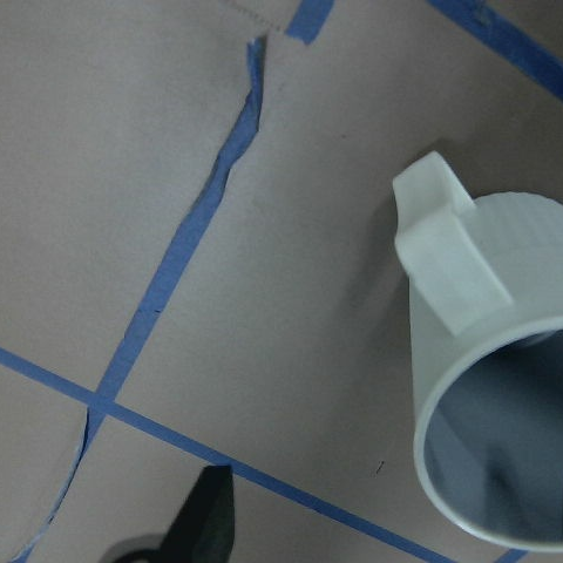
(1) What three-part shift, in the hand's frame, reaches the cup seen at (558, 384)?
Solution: 7 cm to the right, 1 cm up, 6 cm forward
